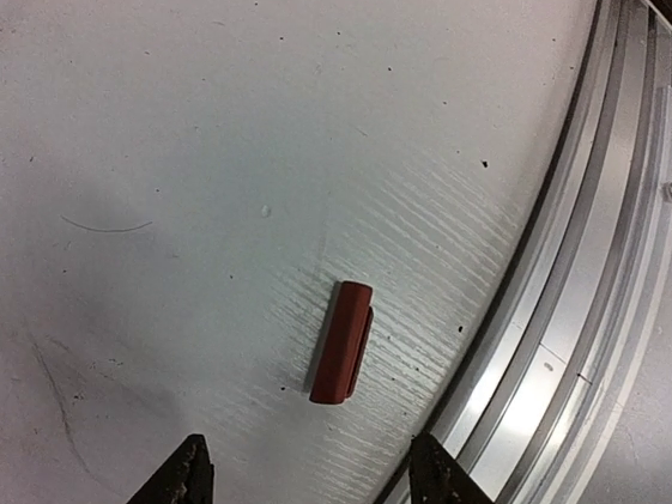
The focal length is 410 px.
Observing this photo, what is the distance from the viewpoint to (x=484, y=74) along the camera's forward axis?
6.74 inches

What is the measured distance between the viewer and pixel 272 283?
0.138 metres

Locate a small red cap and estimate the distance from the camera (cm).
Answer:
(341,341), 13.6 cm

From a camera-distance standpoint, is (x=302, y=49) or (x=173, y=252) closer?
(x=173, y=252)

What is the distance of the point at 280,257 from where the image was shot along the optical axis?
0.140 m

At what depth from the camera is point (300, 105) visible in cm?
14.8

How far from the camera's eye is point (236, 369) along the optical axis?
0.132 metres

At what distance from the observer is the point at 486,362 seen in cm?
14.5

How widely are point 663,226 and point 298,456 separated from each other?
214mm

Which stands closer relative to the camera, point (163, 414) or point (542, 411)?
point (163, 414)

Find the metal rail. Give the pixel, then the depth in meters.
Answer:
(595,313), 0.156 meters

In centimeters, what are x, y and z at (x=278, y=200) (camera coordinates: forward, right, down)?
(14.2, -2.0, -1.8)

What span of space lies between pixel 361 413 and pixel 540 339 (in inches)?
3.06

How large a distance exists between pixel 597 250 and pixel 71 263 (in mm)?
216

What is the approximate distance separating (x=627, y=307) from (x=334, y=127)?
158 mm

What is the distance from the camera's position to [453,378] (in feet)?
0.486

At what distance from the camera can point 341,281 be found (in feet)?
0.464

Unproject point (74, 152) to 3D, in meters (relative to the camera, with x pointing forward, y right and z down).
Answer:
(0.127, -0.096, -0.037)

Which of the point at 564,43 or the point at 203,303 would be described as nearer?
the point at 203,303
